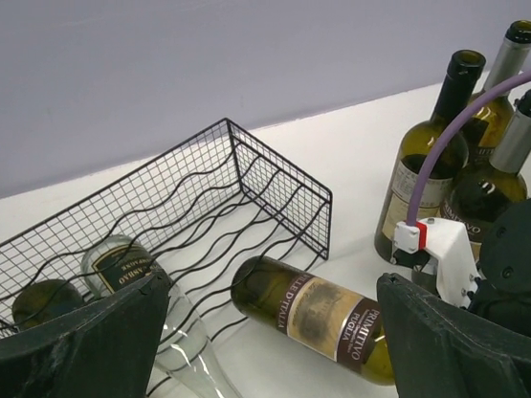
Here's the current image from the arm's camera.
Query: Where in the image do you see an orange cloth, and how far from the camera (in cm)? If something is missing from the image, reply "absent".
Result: absent
